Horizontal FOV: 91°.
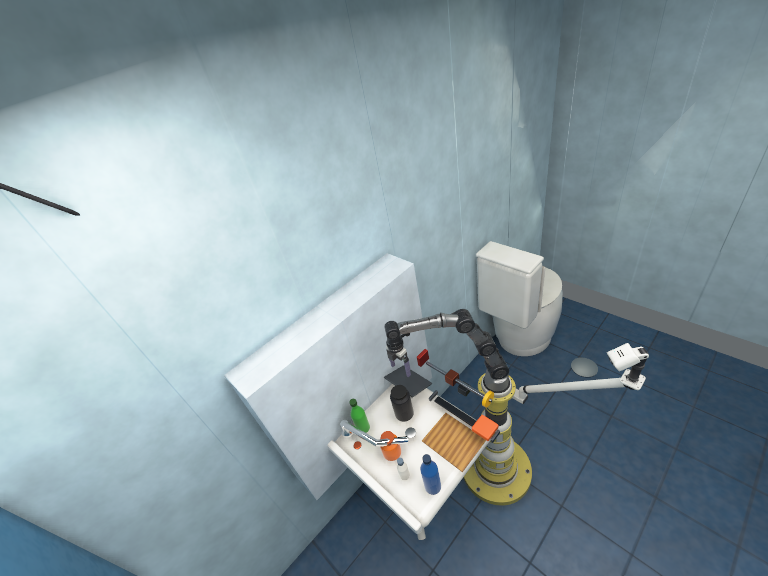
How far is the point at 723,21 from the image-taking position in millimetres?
1969

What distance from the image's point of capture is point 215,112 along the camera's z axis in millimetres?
1094

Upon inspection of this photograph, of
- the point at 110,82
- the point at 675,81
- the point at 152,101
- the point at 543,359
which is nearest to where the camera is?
the point at 110,82

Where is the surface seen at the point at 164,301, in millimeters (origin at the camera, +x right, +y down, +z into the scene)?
(-678, 42, 1173)

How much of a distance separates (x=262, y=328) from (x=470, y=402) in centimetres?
183.4

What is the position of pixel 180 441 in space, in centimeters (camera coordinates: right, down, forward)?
(-74.1, 55.9, 138.4)

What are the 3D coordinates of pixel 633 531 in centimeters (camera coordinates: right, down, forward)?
(132.4, 129.2, 201.6)

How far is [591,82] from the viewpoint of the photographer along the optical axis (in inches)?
99.48

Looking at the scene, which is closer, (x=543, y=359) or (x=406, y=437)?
(x=406, y=437)

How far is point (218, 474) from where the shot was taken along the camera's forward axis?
156.7 cm

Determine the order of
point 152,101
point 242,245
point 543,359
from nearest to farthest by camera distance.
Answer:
1. point 152,101
2. point 242,245
3. point 543,359

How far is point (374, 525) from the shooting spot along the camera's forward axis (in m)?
2.262

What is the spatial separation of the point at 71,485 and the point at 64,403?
0.298 metres

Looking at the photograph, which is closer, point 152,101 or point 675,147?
point 152,101

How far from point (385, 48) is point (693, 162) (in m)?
2.163

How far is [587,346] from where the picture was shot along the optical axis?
296.2cm

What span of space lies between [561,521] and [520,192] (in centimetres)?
203.6

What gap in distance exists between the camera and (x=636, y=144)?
254.7cm

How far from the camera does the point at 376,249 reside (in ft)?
5.861

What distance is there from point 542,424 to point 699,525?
0.875 metres

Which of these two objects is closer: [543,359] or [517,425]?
[517,425]

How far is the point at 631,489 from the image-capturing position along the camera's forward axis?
7.105 feet

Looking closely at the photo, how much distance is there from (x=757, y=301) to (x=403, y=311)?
8.356 feet
